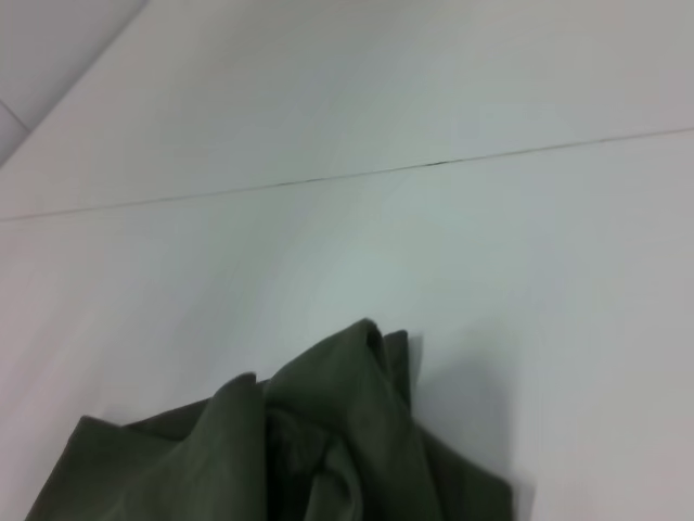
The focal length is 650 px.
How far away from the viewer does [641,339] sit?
313 millimetres

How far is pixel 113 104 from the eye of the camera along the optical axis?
896 millimetres

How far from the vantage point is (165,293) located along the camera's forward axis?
0.529 meters

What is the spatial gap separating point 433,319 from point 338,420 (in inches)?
4.02

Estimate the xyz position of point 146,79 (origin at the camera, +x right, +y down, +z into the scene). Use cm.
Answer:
(-28.1, -24.9, 90.1)

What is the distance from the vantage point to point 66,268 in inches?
25.15

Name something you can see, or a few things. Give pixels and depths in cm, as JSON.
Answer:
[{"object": "bunched cloth", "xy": [315, 445], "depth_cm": 29.4}]

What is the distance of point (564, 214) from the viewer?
0.388 meters

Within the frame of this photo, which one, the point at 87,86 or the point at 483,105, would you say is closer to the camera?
the point at 483,105

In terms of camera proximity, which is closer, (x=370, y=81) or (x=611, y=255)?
(x=611, y=255)

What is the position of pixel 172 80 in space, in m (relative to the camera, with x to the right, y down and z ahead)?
(-0.233, -0.234, 0.852)

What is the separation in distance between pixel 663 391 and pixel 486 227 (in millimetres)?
151

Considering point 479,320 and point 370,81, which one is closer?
point 479,320

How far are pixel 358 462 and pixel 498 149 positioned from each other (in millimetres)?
256

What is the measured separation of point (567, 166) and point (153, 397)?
1.020ft

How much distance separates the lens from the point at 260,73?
2.419 ft

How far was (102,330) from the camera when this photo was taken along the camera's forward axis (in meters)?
0.536

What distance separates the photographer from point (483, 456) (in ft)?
1.002
